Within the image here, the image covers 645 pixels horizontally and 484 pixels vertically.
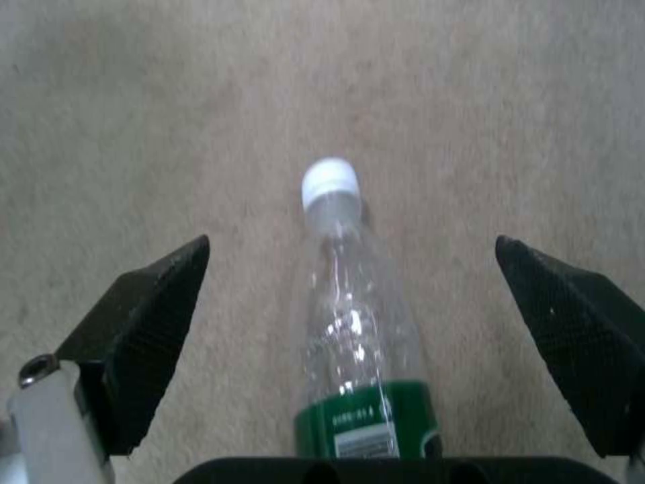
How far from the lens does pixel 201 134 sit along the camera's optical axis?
22.5 cm

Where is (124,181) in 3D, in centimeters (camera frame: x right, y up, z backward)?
(-13.0, 2.9, -21.4)

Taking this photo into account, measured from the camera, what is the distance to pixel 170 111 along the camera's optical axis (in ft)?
0.749

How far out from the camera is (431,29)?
0.243 meters

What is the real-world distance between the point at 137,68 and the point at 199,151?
2.56 inches

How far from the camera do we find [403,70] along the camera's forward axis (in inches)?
9.26

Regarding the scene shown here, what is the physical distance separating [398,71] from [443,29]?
45mm

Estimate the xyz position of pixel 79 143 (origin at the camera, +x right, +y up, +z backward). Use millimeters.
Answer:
(-161, 48, -215)

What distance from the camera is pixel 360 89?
0.762 ft

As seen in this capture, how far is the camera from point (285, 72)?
9.29 inches

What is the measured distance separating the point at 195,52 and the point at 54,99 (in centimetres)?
9.3

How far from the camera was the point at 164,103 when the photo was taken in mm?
229

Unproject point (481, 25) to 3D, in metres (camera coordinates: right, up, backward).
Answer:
(0.117, 0.120, -0.241)

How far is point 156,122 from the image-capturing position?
225 mm

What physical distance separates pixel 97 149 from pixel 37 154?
1.37 inches

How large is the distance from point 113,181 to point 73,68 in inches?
2.63

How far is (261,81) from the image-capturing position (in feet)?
0.770

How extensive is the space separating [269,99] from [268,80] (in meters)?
0.012
